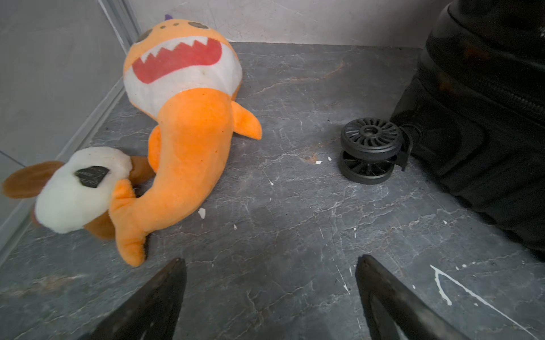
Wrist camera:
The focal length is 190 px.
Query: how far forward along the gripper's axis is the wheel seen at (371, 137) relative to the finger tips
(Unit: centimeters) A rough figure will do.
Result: Approximately 10 centimeters
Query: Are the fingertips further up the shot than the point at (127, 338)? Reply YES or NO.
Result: YES
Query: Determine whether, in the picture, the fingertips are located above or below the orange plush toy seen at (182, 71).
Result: Below
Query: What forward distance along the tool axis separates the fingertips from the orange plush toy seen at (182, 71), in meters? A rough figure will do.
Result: Approximately 0.12 meters
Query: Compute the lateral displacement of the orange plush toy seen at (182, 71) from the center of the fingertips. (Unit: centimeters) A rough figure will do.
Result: 8 centimeters to the left
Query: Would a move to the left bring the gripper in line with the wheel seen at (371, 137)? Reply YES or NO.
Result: NO
